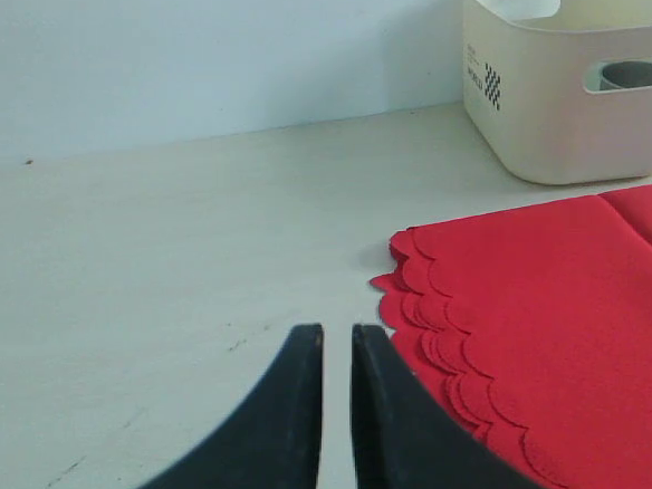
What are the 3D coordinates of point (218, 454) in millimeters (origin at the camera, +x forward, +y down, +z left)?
(71, 26, 13)

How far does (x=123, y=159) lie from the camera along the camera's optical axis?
65.8 cm

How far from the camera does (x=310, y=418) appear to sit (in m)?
0.10

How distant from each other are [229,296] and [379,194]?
0.604ft

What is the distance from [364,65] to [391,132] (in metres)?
0.09

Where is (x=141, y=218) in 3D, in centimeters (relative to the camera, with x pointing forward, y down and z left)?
(54.0, -2.6, 18.0)

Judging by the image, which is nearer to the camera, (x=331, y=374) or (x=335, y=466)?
(x=335, y=466)

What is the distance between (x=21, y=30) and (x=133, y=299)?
1.180 feet

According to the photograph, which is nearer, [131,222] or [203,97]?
[131,222]

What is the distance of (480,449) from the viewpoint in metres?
0.07

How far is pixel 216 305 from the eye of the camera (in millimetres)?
419

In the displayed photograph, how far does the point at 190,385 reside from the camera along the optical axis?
358 millimetres

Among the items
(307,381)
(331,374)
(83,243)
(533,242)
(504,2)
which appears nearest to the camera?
(307,381)

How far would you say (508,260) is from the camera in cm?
41.1

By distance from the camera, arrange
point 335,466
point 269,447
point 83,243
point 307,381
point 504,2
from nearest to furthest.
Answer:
1. point 269,447
2. point 307,381
3. point 335,466
4. point 83,243
5. point 504,2

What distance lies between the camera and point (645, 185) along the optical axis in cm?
47.3

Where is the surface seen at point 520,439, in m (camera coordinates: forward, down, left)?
(0.294, 0.102, -0.102)

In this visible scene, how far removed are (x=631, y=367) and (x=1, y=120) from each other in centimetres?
67.7

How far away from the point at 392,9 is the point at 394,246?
0.33 m

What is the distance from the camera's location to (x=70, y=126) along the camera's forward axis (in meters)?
0.66

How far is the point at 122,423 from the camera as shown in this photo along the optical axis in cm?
34.1

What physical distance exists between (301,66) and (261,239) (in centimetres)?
26.6
